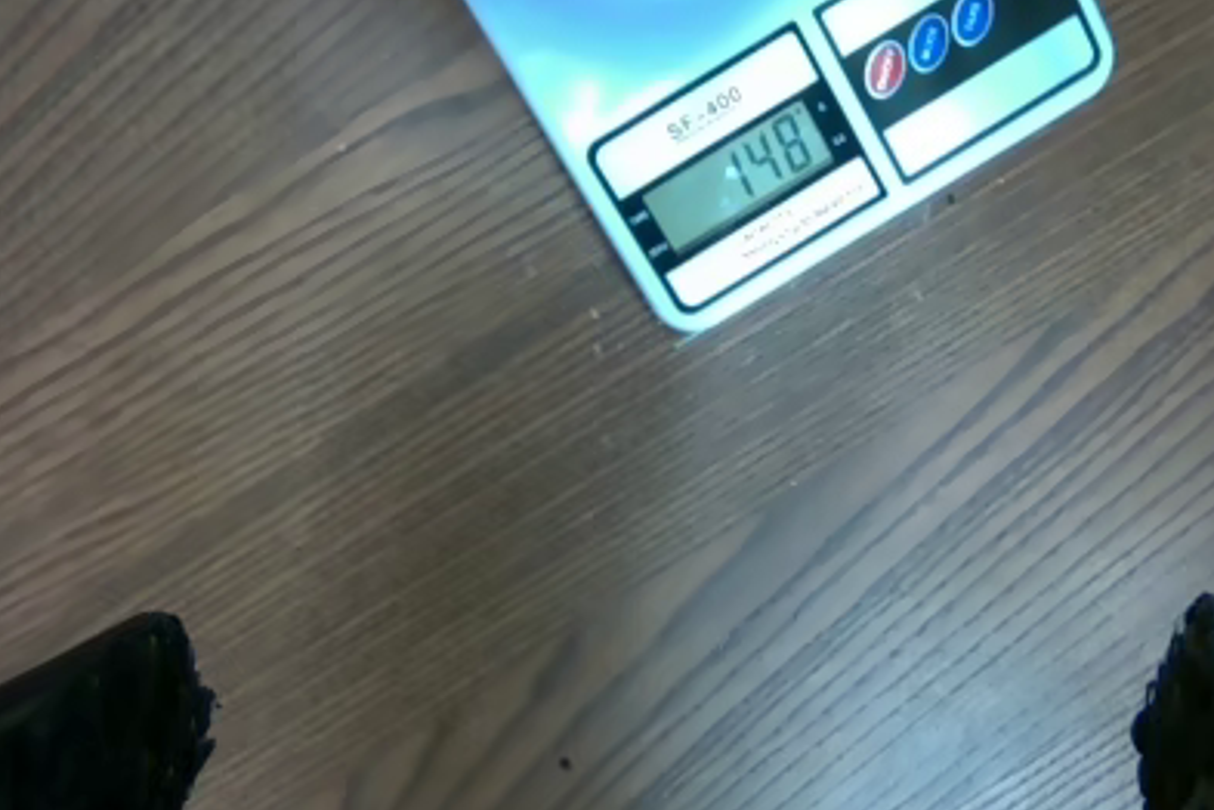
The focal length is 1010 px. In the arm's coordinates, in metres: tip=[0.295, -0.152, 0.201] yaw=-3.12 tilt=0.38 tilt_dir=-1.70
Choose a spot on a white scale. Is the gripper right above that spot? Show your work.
White scale: pixel (764, 100)
Going straight down, the gripper lands at: (649, 373)
Gap right in the picture ≈ 0.031 m
Gap up in the picture ≈ 0.080 m
Picture right, in the arm's axes = (cos(yaw), sin(yaw)) = (cos(-3.12), sin(-3.12)) = (-1.000, -0.022)
Picture up, in the arm's axes = (-sin(yaw), cos(yaw)) = (0.022, -1.000)
Move = gap right × picture right + gap up × picture up = 0.031 × (-1.000, -0.022) + 0.080 × (0.022, -1.000) = (-0.029, -0.081) m
Target = tip + move = (0.295, -0.152) + (-0.029, -0.081) = (0.266, -0.233) m
Length of the move = √((-0.029)² + (-0.081)²) = 0.086 m
Lined up (within 0.02 m)? 0.086 ≥ 0.02, so no
